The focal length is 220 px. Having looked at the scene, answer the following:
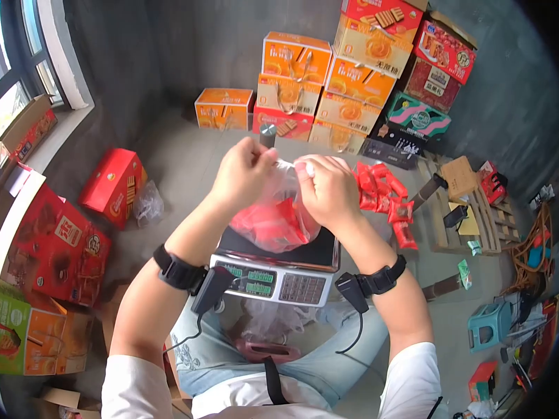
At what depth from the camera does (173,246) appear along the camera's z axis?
232 millimetres

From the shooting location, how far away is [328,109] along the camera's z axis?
1277mm

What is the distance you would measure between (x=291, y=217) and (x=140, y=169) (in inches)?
46.89

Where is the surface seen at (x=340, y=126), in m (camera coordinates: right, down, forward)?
(0.433, -0.563, 1.367)

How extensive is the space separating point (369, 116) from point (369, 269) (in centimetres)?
128.5

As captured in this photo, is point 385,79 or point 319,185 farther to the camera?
point 385,79

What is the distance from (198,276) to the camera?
0.25 meters

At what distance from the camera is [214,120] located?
4.741 feet

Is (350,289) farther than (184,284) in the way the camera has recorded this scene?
Yes

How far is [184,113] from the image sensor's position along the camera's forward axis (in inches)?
58.93

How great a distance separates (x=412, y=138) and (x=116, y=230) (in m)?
2.06

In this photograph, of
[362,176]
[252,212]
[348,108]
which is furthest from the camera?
[348,108]

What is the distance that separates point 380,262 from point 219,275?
0.720 feet

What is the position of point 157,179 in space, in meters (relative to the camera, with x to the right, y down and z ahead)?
(-0.800, -0.196, 1.241)

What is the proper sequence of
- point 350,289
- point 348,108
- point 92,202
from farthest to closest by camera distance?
point 348,108, point 92,202, point 350,289

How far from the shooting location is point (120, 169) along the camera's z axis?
92.5cm

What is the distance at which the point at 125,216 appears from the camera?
1.02 meters

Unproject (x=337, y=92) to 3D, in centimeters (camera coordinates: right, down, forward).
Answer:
(37.1, -70.9, 113.7)

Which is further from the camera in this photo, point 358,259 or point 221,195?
point 358,259

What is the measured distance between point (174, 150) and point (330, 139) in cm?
114.1

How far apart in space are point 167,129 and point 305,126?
1.06 m

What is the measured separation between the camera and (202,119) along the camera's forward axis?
1.44 m

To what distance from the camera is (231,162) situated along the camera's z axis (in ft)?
0.88
